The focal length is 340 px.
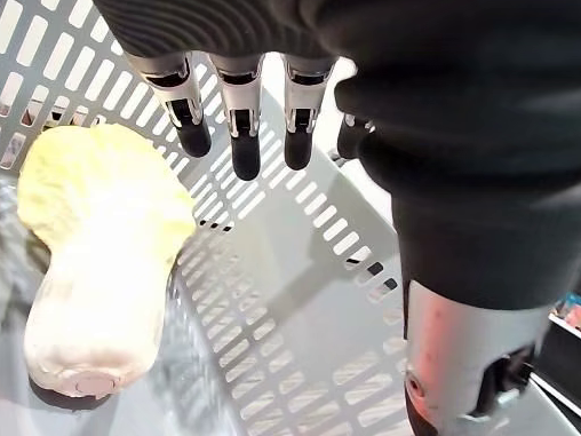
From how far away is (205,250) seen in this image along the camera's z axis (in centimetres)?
31.7

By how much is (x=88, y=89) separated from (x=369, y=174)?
27.3 centimetres

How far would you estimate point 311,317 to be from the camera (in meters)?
0.237

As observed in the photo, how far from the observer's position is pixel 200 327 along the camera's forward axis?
0.300m

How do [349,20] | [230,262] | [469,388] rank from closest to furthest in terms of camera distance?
[349,20] → [469,388] → [230,262]

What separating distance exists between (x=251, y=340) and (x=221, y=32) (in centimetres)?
23.1

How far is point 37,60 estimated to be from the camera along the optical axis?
241mm

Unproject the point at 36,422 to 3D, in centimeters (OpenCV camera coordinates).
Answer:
(-13.7, 11.0, 17.5)

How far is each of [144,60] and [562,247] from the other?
0.106m

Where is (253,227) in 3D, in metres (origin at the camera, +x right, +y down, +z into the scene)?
(-0.031, 0.008, 0.287)

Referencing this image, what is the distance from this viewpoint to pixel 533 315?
0.070 metres

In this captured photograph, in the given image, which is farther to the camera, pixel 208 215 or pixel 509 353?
pixel 208 215

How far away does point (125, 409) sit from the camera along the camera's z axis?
0.211 meters

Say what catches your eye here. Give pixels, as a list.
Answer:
- cabbage [103,258]

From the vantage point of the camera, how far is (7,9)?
0.215 metres

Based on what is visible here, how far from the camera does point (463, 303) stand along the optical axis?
0.070 m
